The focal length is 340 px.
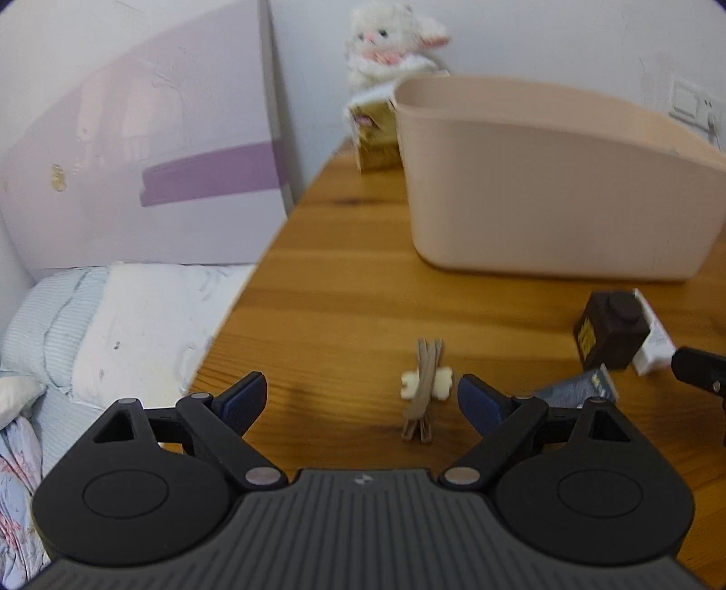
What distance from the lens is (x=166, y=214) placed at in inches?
26.51

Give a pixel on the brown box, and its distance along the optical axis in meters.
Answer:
(610, 329), 0.147 meters

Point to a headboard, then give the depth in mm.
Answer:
(136,150), 587 mm

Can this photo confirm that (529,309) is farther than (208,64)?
No

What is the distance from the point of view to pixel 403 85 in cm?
26.8

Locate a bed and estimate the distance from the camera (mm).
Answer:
(91, 327), 689 mm

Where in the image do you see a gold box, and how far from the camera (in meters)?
(375, 132), 0.372 meters

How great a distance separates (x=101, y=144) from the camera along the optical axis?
0.59 meters

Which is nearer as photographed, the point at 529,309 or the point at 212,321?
the point at 529,309

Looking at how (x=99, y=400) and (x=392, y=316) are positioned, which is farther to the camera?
(x=99, y=400)

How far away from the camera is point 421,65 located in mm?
398

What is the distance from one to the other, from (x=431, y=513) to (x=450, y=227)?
189 millimetres

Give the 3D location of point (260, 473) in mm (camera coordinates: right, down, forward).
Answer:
(-21, 36, 60)

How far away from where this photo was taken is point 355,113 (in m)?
0.38

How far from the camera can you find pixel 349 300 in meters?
0.24

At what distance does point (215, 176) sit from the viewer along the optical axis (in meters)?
0.60

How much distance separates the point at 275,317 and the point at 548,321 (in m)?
0.19

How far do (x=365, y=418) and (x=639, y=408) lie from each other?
0.17 meters

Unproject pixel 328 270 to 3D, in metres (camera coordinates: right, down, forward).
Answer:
(-0.029, -0.021, 0.272)

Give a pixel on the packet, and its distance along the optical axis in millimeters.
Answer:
[581,388], 142 millimeters

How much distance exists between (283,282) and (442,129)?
16.8cm

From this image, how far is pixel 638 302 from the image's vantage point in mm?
149
